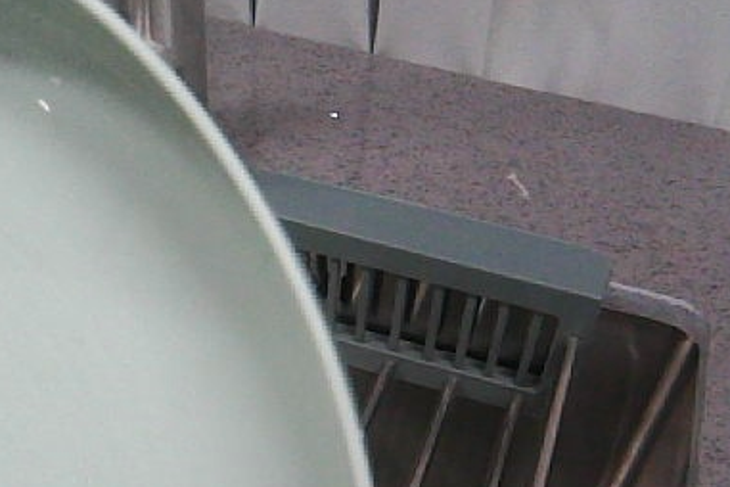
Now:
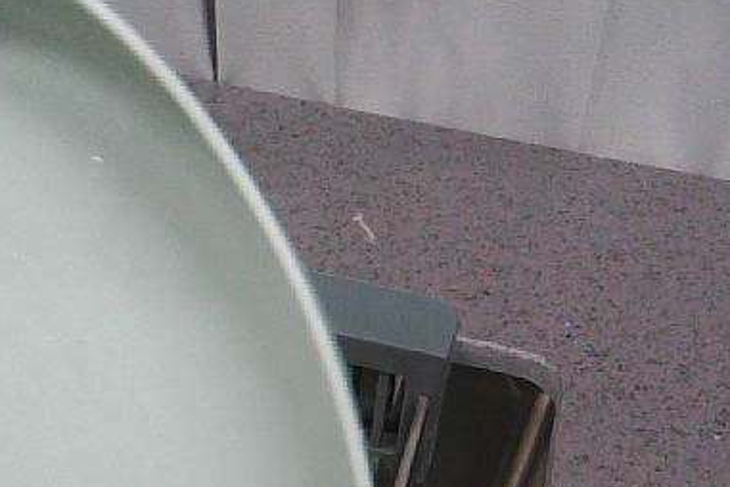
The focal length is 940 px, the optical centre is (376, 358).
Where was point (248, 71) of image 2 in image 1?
[404, 45]
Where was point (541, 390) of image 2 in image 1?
[685, 334]
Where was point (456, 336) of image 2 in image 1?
[609, 282]
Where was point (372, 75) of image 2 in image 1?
[521, 52]
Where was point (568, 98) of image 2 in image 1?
[707, 77]
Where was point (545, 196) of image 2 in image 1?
[683, 166]
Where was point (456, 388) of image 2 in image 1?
[607, 329]
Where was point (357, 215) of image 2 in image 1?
[511, 174]
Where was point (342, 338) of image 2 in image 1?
[504, 279]
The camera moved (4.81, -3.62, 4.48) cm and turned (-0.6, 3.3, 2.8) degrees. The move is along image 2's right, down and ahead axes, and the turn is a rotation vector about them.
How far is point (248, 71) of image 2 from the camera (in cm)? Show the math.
In image 1: (404, 45)
Lens distortion: small
With the camera's turn undone = (404, 45) rotated by (0.6, -3.3, -2.8) degrees = (334, 34)
Disparity in x = 334 - 248 = 86 px
Pixels from centre = 334 - 376 = -42 px
Depth = (focal length * move right - pixels from centre * move ahead) / disparity = (940 * 4.81 - (-42) * 4.48) / 86 = (4521.4 - (-188.16)) / 86 = 4709.56 / 86 = 54.8 cm
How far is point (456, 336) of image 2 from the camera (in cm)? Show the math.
In image 1: (609, 282)
Lens distortion: small
With the camera's turn undone = (609, 282) rotated by (0.6, -3.3, -2.8) degrees = (548, 263)
Disparity in x = 548 - 456 = 92 px
Pixels from centre = 548 - 376 = 172 px
Depth = (focal length * move right - pixels from centre * move ahead) / disparity = (940 * 4.81 - 172 * 4.48) / 92 = (4521.4 - 770.56) / 92 = 3750.84 / 92 = 40.8 cm
